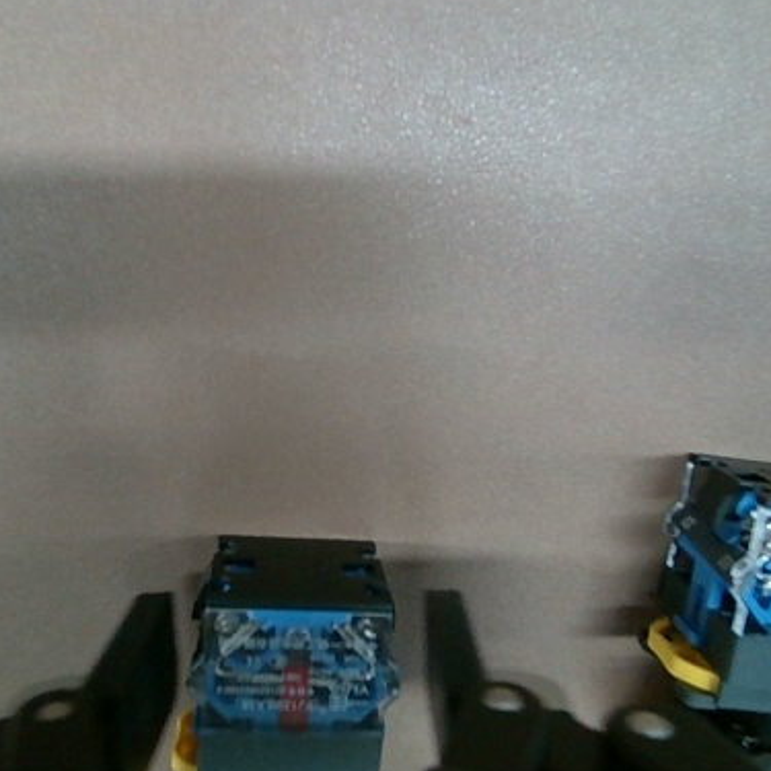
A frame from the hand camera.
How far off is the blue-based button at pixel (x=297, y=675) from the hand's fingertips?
~1.1 inches
